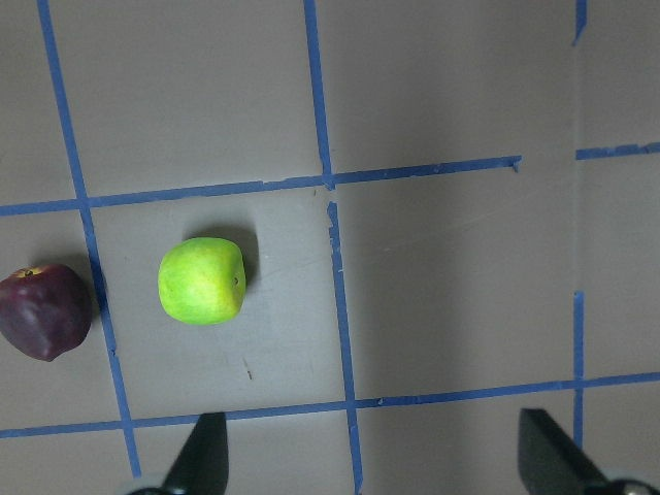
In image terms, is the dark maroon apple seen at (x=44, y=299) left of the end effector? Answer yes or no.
yes
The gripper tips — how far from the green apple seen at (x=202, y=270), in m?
0.277m
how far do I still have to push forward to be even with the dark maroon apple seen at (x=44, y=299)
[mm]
260mm
